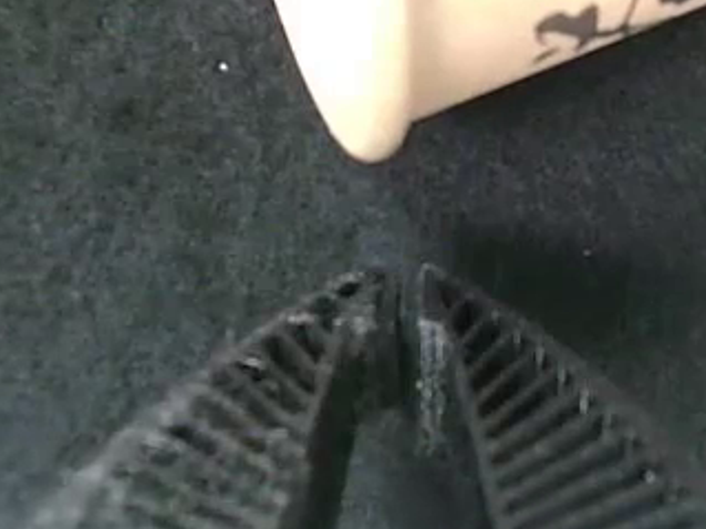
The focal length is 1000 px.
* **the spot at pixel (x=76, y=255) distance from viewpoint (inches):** 7
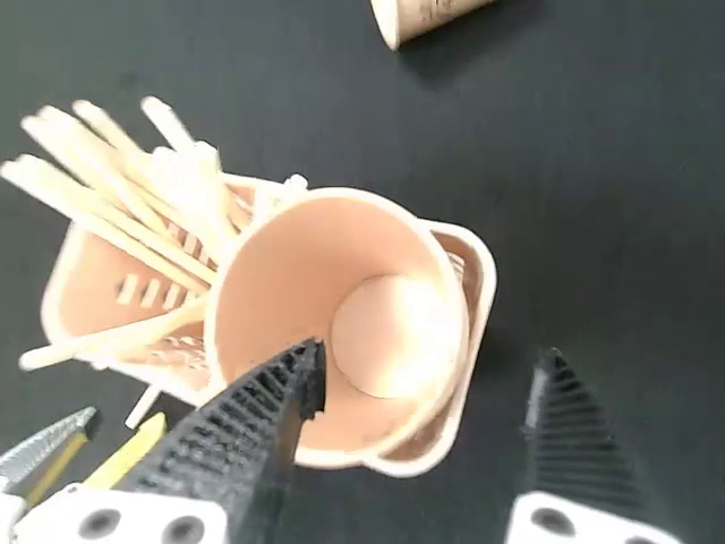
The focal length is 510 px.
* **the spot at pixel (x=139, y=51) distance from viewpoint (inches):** 15
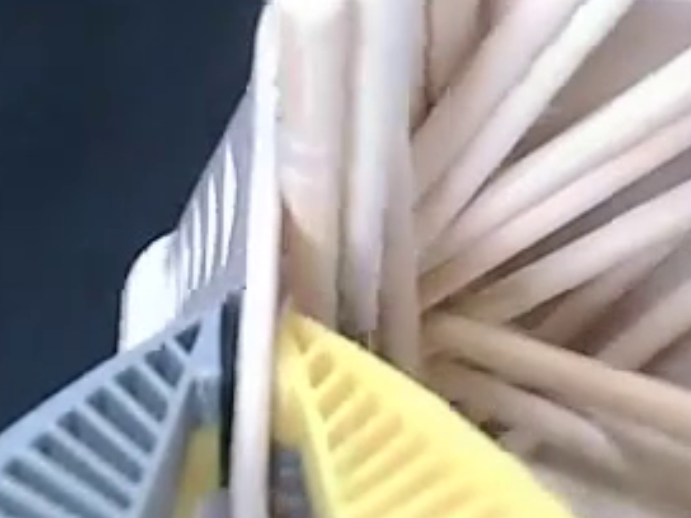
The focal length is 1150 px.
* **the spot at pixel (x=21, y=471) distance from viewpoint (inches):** 4
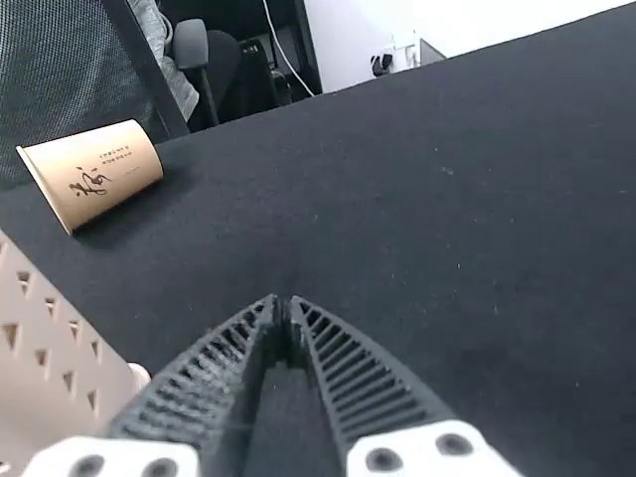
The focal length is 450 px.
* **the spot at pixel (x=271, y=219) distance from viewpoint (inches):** 12
